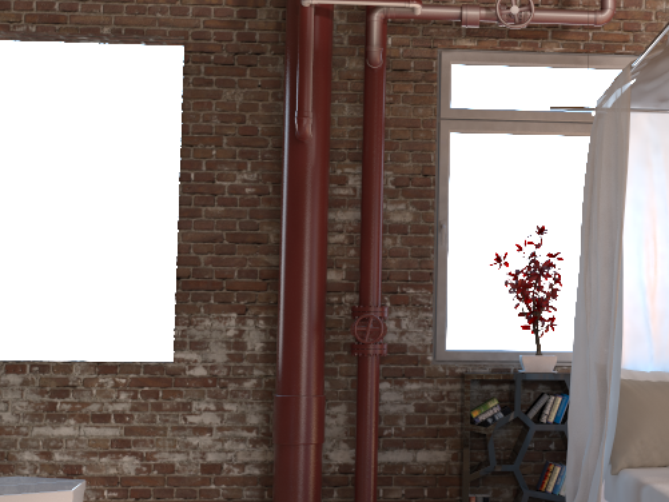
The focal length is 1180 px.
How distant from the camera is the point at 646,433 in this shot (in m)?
4.85

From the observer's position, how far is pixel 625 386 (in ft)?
16.5

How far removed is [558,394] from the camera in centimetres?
649

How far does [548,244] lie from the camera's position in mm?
6651

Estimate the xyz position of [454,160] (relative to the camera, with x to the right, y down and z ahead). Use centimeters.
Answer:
(69, -52, 672)

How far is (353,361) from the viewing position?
656 centimetres

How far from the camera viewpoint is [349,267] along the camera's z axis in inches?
260

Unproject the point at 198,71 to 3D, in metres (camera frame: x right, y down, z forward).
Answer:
(-0.75, -1.00, 6.73)

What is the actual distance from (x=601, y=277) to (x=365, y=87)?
6.89 feet

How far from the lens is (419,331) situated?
6.56 m

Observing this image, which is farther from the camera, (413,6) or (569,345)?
(569,345)

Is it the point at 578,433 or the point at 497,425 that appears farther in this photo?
the point at 497,425

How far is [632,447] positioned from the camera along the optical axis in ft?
15.9

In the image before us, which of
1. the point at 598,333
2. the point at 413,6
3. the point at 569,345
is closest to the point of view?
the point at 598,333

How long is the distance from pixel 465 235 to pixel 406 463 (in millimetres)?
1320

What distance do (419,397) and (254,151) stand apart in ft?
5.42

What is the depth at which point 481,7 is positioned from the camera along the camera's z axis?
6294 mm

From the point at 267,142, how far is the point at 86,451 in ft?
6.37

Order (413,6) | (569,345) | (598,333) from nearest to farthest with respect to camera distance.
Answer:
1. (598,333)
2. (413,6)
3. (569,345)

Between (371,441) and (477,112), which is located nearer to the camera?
(371,441)

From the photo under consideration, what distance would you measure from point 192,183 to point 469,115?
159cm

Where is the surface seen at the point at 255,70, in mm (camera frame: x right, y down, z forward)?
(-432, -1011, 6720)

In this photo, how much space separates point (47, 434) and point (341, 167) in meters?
2.14
